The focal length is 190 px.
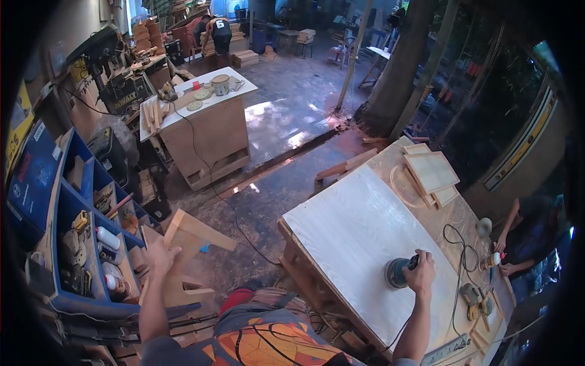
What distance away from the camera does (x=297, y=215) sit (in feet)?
2.194

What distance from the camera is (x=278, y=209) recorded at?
1.603 metres

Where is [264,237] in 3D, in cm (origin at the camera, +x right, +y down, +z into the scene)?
(-23.8, 48.8, 152.3)

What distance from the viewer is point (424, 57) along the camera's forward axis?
1.478 meters

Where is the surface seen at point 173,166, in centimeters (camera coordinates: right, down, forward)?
(-131.6, -14.3, 177.2)

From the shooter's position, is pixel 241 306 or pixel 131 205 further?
pixel 131 205

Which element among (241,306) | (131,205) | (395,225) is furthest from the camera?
(131,205)

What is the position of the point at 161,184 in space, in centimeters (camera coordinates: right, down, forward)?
(-127.8, 5.1, 151.6)

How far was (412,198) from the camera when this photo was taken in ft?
2.534

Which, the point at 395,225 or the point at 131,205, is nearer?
the point at 395,225

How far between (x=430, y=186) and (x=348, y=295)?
26.03 inches

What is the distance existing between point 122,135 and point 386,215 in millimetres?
1805

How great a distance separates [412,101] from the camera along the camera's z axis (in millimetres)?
1791

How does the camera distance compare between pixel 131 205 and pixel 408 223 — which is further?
pixel 131 205

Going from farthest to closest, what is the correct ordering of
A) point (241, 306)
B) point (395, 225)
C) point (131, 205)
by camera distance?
point (131, 205) > point (395, 225) > point (241, 306)

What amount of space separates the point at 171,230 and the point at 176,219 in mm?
37

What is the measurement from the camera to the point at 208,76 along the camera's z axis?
1262mm

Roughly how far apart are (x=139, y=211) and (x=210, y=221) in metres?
0.650

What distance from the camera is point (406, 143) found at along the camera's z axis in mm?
1030

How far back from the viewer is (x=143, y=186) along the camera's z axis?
1.184 m

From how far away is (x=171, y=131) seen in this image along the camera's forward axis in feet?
3.266

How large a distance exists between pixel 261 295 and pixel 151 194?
4.077ft

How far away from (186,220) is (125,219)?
85.8cm
